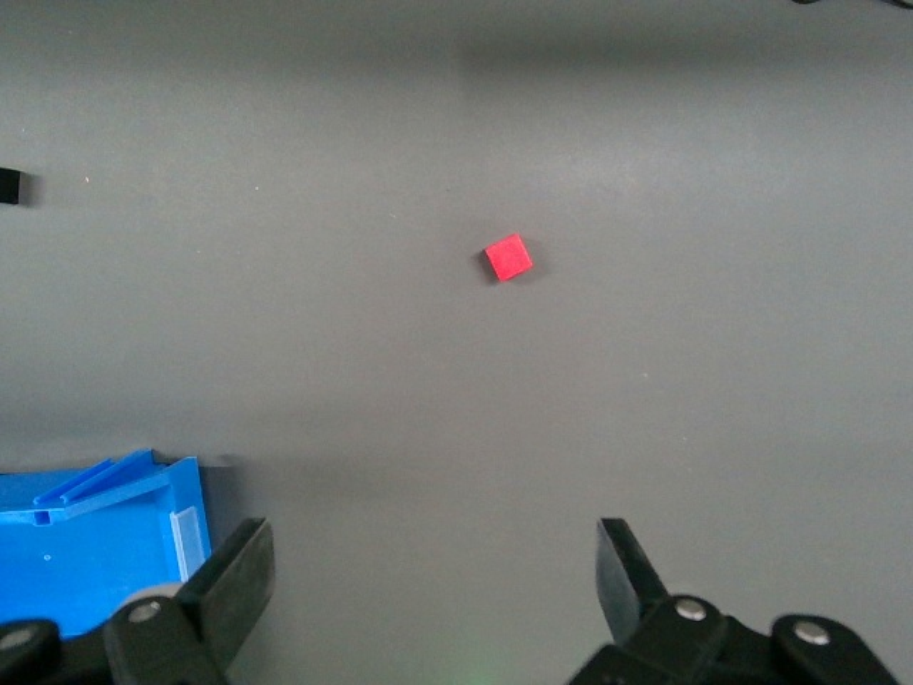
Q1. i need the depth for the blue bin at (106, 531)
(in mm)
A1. In camera coordinates, the blue bin at (106, 531) has a depth of 630 mm.

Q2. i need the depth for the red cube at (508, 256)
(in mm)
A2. In camera coordinates, the red cube at (508, 256) has a depth of 541 mm.

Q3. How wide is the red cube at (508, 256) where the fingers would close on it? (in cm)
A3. The red cube at (508, 256) is approximately 3.6 cm in width.

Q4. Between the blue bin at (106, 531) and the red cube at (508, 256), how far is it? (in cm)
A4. From the red cube at (508, 256) to the blue bin at (106, 531) it is 55.3 cm.

